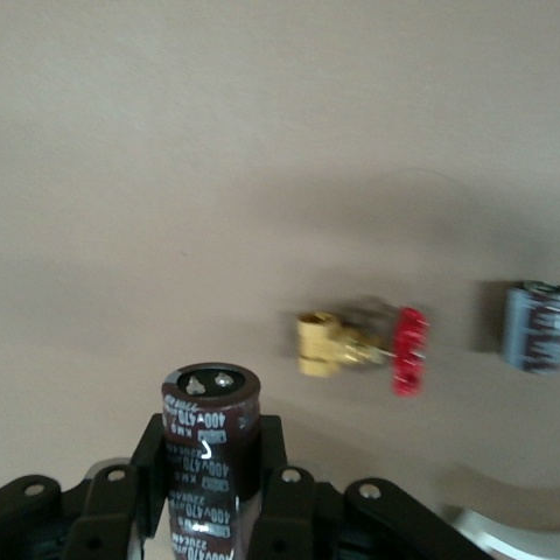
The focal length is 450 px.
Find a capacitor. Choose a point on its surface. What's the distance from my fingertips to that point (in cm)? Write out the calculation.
Where the fingertips would meet: pixel (214, 456), depth ≈ 16.4 cm
Capacitor: pixel (538, 306), depth ≈ 24.2 cm
Forward = object depth - fingertip depth = 24.2 - 16.4 = 7.8 cm
Right of the fingertips ≈ 16.9 cm
Down from the fingertips ≈ -5.1 cm
Distance = √(forward² + right² + down²) = √(7.8² + 16.9² + (-5.1)²) = 19.3 cm
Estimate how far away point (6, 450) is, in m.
0.359
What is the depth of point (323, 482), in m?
0.123
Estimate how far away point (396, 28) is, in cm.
24.1
